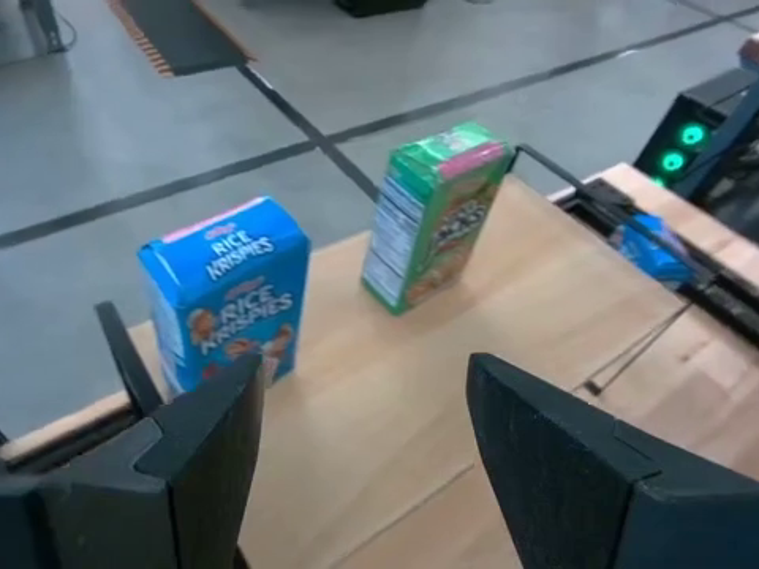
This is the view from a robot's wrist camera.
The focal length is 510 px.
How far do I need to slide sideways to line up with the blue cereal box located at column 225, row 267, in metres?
Left 0.055 m.
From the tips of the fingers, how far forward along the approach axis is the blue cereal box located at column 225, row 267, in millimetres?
122 mm.
